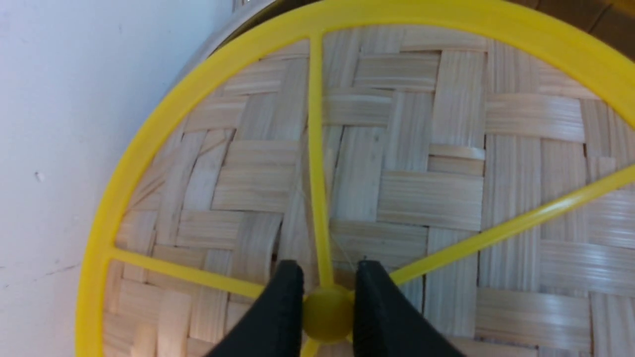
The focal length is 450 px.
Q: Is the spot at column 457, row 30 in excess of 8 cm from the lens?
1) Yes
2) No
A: 1
